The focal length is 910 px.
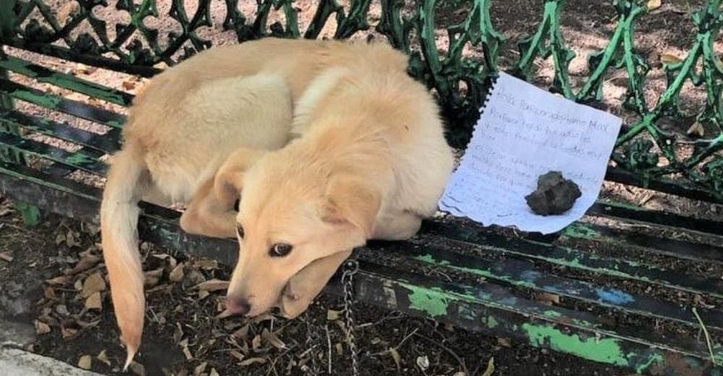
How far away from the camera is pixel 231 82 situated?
298 cm

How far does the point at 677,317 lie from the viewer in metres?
2.42

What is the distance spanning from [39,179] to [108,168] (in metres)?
0.23

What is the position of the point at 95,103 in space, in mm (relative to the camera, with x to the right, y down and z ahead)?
(-1288, -412, 4414)

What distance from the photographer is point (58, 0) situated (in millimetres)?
5188

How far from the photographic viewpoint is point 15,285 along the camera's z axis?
3.63m

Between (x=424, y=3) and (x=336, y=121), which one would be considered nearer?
(x=336, y=121)

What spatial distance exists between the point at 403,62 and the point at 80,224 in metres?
1.67

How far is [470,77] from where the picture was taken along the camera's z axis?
3.27 m

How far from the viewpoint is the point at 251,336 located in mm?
3408

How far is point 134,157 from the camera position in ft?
9.30

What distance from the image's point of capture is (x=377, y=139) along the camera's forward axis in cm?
266

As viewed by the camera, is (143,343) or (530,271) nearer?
(530,271)

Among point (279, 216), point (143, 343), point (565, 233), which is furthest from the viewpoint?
point (143, 343)

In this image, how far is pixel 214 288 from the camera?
356cm

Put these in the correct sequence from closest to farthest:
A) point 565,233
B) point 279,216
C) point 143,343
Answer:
point 279,216, point 565,233, point 143,343

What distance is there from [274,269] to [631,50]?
1445mm

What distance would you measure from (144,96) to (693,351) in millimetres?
1840

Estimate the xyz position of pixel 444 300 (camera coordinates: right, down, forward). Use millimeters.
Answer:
(229, 311, 2521)

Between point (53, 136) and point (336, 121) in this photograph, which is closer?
point (336, 121)

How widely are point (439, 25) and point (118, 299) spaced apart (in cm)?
283

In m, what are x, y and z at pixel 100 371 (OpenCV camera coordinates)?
(-0.94, 0.66, 3.28)

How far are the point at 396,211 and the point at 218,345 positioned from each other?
41.3 inches
